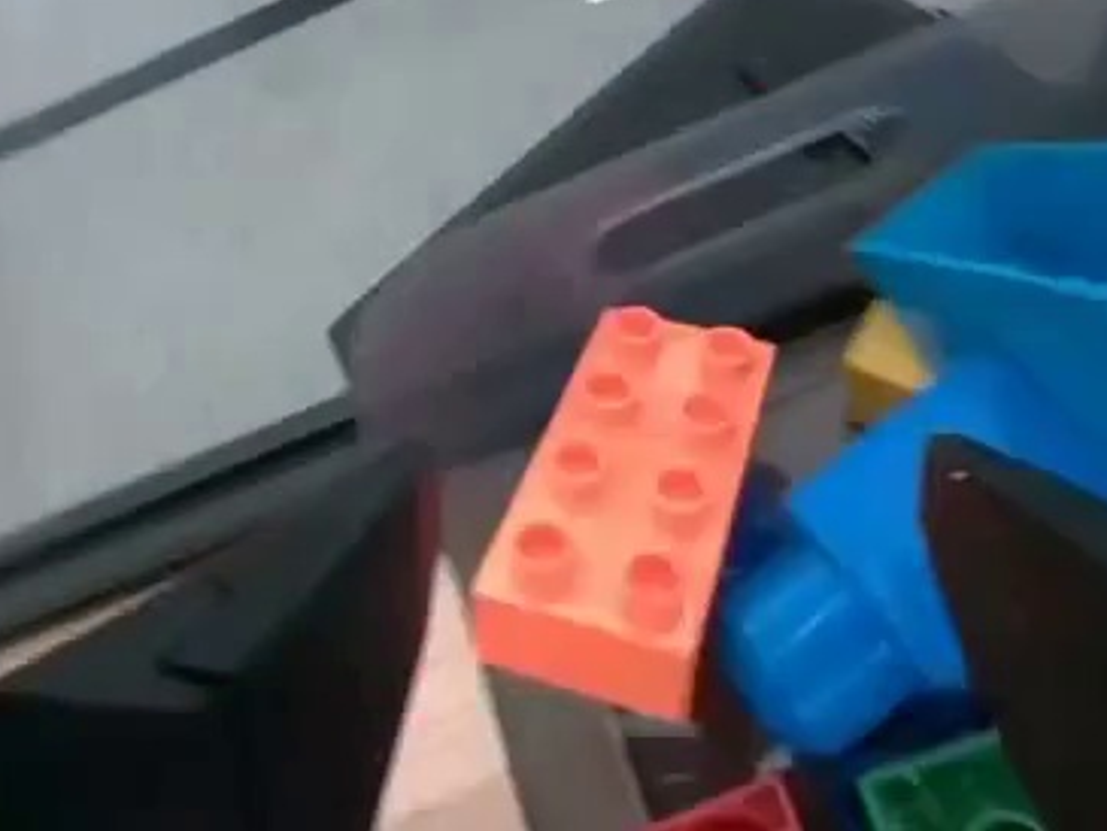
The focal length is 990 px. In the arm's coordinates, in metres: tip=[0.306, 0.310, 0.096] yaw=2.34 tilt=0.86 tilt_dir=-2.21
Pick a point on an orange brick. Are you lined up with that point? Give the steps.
Orange brick: at (620, 498)
Spot straight below the gripper: (694, 530)
Error right in the picture: about -0.011 m
Error up in the picture: about 0.005 m
Picture right, in the arm's axes = (cos(yaw), sin(yaw)) = (cos(2.34), sin(2.34)) = (-0.696, 0.718)
Picture up, in the arm's axes = (-sin(yaw), cos(yaw)) = (-0.718, -0.696)
Move = error right * picture right + error up * picture up = -0.011 * (-0.696, 0.718) + 0.005 * (-0.718, -0.696) = (0.004, -0.011) m
Target = tip + move = (0.306, 0.310) + (0.004, -0.011) = (0.310, 0.299) m
Length of the move = sqrt(0.004^2 + (-0.011)^2) = 0.012 m
Lined up (within 0.02 m)? 0.012 < 0.02, so yes
